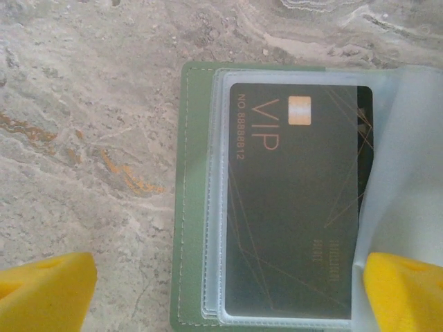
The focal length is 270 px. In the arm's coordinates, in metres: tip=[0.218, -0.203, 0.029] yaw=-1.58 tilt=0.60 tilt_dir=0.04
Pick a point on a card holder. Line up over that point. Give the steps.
Card holder: pixel (194, 207)
Where the gripper would land: (229, 264)
Error right in the image ≈ -0.013 m
Error up in the image ≈ 0.021 m
Image right, in the arm's axes = (cos(yaw), sin(yaw)) = (cos(-1.58), sin(-1.58)) = (-0.009, -1.000)
Image up, in the arm's axes = (-sin(yaw), cos(yaw)) = (1.000, -0.009)
Move = error right × image right + error up × image up = -0.013 × (-0.009, -1.000) + 0.021 × (1.000, -0.009) = (0.021, 0.013) m
New position = tip + move = (0.218, -0.203) + (0.021, 0.013) = (0.239, -0.190) m
Length of the move = √(0.021² + 0.013²) = 0.025 m
Lined up before the move (within 0.02 m)? 0.025 ≥ 0.02, so no
